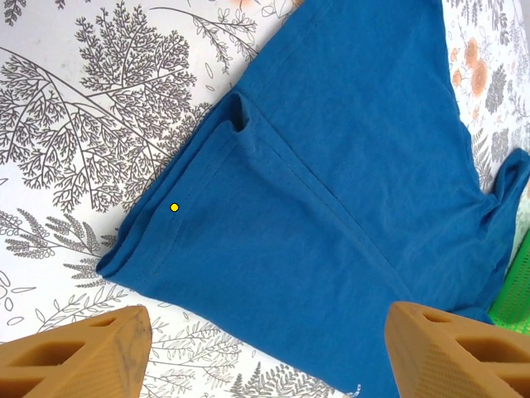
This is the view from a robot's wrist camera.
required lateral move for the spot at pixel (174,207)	Left
